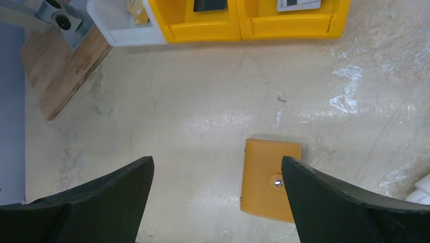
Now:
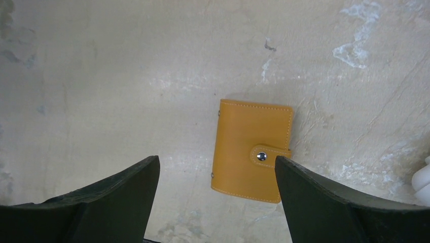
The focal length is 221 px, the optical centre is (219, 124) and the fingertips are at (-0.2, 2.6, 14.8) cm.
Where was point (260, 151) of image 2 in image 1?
[277, 179]
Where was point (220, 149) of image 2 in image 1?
[246, 177]
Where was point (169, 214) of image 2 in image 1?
[206, 233]
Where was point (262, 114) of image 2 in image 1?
[277, 150]
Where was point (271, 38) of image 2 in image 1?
[282, 93]
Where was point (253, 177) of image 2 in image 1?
[273, 200]
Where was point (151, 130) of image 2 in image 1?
[193, 163]
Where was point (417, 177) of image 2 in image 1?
[408, 200]
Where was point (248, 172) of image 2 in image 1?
[268, 196]
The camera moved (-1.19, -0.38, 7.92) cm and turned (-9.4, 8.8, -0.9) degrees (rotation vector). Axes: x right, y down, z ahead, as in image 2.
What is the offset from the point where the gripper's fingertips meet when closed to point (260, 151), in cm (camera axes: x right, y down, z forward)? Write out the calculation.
In image 1: (277, 179)
Lens distortion: small
Corrected for the turn = (277, 179) rotated by (9.4, -8.8, 0.9) degrees = (240, 141)
Parallax in x = 240 - 260 = -20 px
Pixels from centre = 240 - 219 = 21 px
Depth = (focal length * move right - pixels from centre * move ahead) / parallax = (221 * (-1.19) - 21 * 7.92) / (-20) = (-262.99 - 166.32) / (-20) = -429.31 / (-20) = 21.5 cm
Right of the camera = (x - centre x) * depth / focal length = (260 - 219) * 21.5 / 221 = 4.0 cm
Down from the camera = (y - centre y) * depth / focal length = (151 - 124) * 21.5 / 221 = 2.6 cm
Offset = (right, down, depth) - fingertips = (4.0, 2.6, 21.5) - (-0.2, 2.6, 14.8) = (4.2, 0.0, 6.7) cm
Is that point where the fingertips would close? no
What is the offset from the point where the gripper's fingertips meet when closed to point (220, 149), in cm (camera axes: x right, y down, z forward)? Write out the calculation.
In image 1: (246, 177)
Lens distortion: small
Corrected for the turn = (246, 177) rotated by (9.4, -8.8, 0.9) degrees = (211, 140)
Parallax in x = 211 - 220 = -9 px, too small to triangulate
Depth ~ 24.4 cm
Right of the camera = (x - centre x) * depth / focal length = (220 - 219) * 24.4 / 221 = 0.1 cm
Down from the camera = (y - centre y) * depth / focal length = (149 - 124) * 24.4 / 221 = 2.8 cm
Offset = (right, down, depth) - fingertips = (0.1, 2.8, 24.4) - (-0.2, 2.6, 14.8) = (0.3, 0.2, 9.6) cm
Is that point where the fingertips would close? no
